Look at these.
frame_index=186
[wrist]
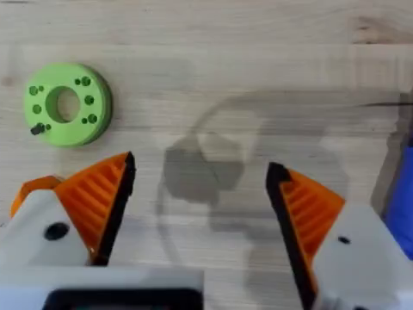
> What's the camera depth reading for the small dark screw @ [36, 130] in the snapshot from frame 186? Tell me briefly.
0.317 m, roughly.
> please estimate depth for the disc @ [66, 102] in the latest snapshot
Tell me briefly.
0.335 m.
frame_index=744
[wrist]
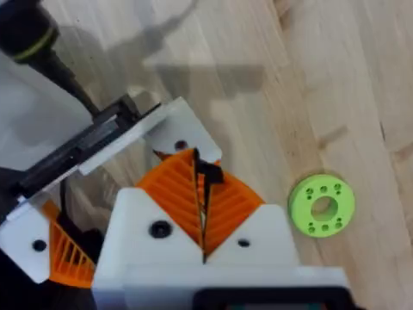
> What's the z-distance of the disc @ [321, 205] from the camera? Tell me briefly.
Roughly 0.450 m from the viewpoint.
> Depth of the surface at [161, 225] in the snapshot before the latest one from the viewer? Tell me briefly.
0.342 m or so.
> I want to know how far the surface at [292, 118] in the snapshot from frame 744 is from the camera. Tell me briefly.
Estimated at 0.414 m.
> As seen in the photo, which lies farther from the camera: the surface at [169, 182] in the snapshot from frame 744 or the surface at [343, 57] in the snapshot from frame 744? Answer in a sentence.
The surface at [343, 57] in the snapshot from frame 744 is farther.
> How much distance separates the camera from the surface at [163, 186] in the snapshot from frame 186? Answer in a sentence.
The depth is 0.338 m.
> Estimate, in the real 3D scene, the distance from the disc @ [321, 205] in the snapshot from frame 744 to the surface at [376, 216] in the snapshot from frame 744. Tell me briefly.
About 0.088 m.
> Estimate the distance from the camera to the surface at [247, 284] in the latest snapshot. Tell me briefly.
0.105 m or so.
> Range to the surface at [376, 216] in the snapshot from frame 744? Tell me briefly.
Depth: 0.465 m.
